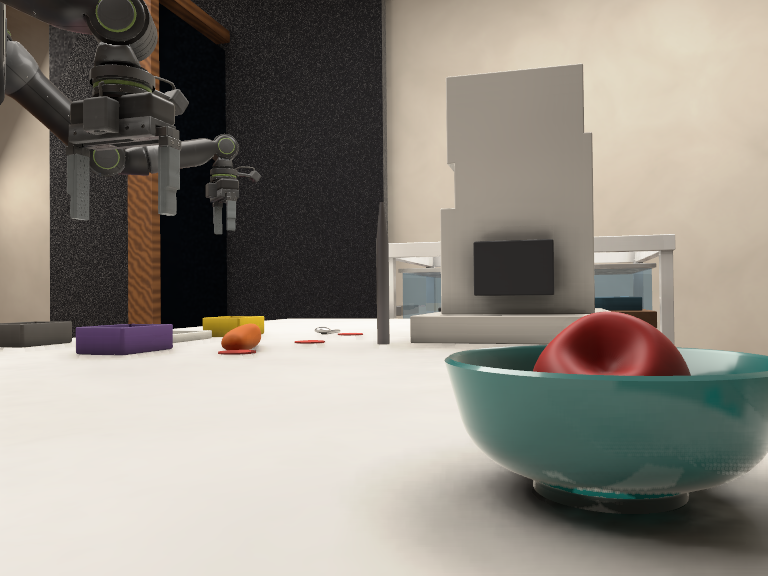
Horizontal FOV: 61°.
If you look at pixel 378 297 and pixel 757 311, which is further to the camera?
pixel 757 311

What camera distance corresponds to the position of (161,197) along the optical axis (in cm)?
71.0

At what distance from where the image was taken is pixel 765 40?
2.878 metres

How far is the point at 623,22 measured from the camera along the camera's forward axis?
3036mm

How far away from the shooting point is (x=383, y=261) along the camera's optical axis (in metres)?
0.814

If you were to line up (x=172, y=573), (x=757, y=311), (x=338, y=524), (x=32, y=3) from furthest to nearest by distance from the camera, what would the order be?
(x=757, y=311)
(x=32, y=3)
(x=338, y=524)
(x=172, y=573)

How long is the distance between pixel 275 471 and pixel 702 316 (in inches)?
121.65

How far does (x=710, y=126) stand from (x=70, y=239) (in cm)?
339.1

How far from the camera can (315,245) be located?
3.301m

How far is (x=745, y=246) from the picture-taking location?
2.891 metres

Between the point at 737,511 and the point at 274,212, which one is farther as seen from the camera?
the point at 274,212

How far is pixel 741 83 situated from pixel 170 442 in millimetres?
3280

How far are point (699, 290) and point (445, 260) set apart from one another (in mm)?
2462

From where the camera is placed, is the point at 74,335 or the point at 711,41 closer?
the point at 711,41

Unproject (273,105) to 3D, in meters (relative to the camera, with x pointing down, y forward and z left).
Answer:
(-0.952, 3.370, 0.576)

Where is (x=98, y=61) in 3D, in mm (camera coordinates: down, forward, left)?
(-250, 715, 316)

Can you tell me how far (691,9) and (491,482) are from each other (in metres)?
3.353

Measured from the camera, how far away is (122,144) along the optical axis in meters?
0.757

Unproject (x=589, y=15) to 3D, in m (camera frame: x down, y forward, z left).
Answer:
(-1.297, 3.076, -0.978)

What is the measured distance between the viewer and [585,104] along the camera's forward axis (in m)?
3.077

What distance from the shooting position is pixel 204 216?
3.219 metres

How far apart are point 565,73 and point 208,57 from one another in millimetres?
2826

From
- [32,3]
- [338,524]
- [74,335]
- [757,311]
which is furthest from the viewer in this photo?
[74,335]
